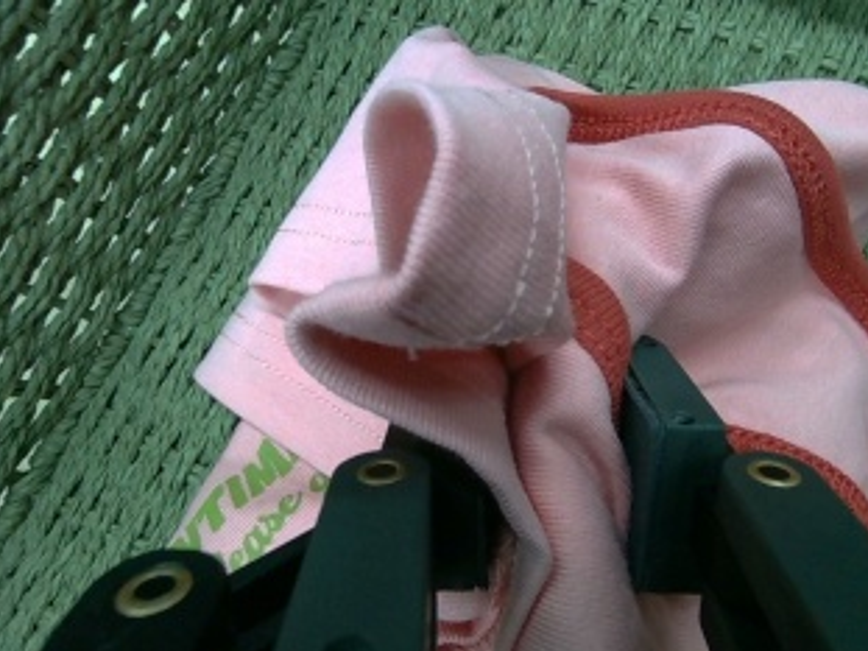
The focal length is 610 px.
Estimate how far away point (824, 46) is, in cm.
16.8
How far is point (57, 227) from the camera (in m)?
0.15
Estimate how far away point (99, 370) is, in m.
0.17
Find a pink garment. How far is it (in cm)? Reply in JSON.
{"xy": [512, 305], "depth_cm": 7.2}
